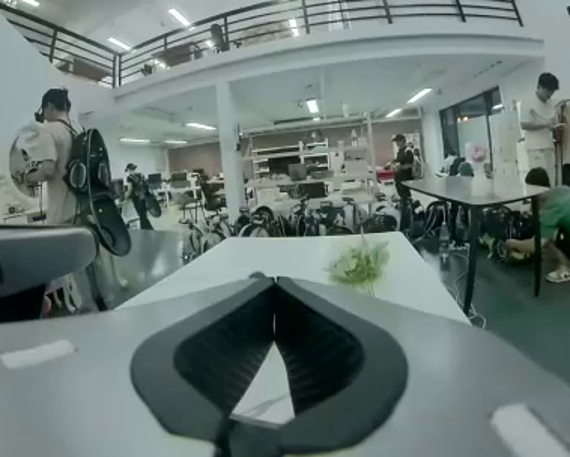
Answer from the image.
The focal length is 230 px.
Need depth of point <300, 9> from the camera. Report lengths in meters.
Answer:
2.55 metres
How far is point <181, 0> from where the picture was taken (meters)?
Answer:
3.47 metres
What's the depth of the flowers at <363, 262> in this frame (meters)?
Answer:
0.51 metres
